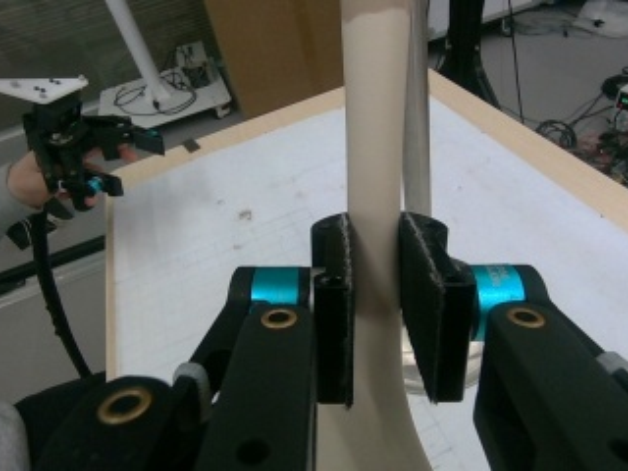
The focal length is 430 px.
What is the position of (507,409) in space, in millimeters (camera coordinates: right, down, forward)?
(31, 27, 66)

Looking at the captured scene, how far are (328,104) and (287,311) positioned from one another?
0.700m

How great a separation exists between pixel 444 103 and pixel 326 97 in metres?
0.208

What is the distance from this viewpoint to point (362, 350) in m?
0.112

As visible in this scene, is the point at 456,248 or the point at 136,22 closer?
the point at 456,248

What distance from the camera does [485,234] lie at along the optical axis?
0.432 metres

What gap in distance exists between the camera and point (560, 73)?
1828 mm

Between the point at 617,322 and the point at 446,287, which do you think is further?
the point at 617,322

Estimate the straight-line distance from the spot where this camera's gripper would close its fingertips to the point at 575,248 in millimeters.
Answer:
365

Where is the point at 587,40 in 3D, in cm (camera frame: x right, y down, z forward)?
(132.0, -94.1, 198.5)

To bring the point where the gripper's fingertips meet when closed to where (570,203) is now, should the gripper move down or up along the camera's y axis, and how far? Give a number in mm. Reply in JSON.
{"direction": "up", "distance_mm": 43}

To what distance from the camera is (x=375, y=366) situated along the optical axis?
112mm

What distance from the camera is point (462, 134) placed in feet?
1.880

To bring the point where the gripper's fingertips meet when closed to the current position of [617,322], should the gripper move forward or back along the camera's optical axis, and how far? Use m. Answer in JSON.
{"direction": "forward", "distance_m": 0.218}

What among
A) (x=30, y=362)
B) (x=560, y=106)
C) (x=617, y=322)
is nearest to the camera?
(x=617, y=322)

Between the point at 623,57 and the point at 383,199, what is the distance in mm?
2296

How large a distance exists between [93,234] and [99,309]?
0.443 m

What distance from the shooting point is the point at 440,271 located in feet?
0.263

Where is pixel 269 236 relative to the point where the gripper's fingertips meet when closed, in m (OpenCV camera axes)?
(-0.065, -0.007, 0.395)

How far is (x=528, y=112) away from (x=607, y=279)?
5.051 feet

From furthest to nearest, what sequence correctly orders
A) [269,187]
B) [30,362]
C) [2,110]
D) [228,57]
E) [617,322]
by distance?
[2,110], [228,57], [30,362], [269,187], [617,322]

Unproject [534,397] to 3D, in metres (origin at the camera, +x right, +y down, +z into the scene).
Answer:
(0.029, 0.021, 0.053)

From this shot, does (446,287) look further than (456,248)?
No

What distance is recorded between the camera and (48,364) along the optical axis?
1333 mm

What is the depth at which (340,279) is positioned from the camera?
0.081m

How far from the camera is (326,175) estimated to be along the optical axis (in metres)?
0.571
